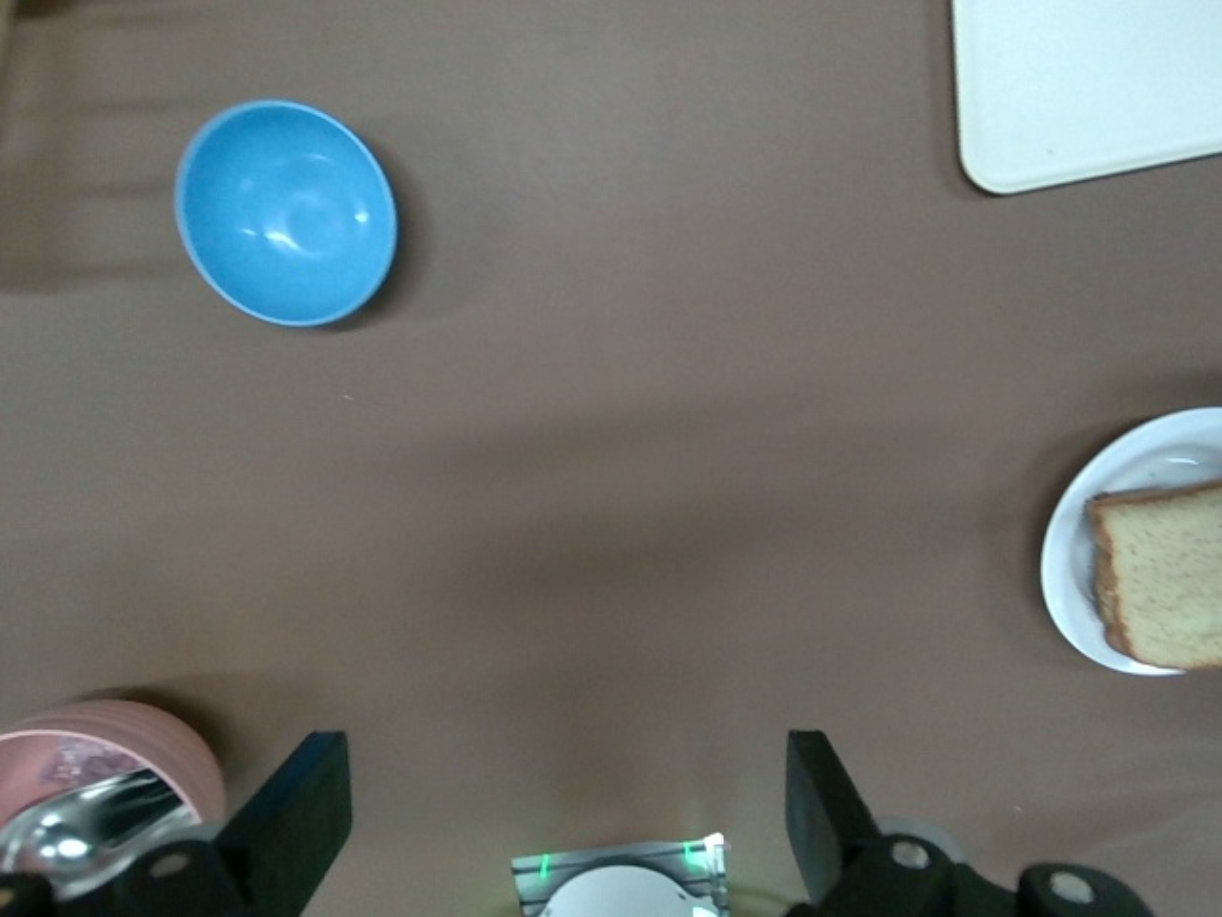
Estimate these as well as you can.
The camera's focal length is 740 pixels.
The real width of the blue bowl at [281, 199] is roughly 13.5 centimetres.
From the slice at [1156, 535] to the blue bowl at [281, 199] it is 66.9 centimetres.
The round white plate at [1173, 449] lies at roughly 56.1 centimetres from the camera.
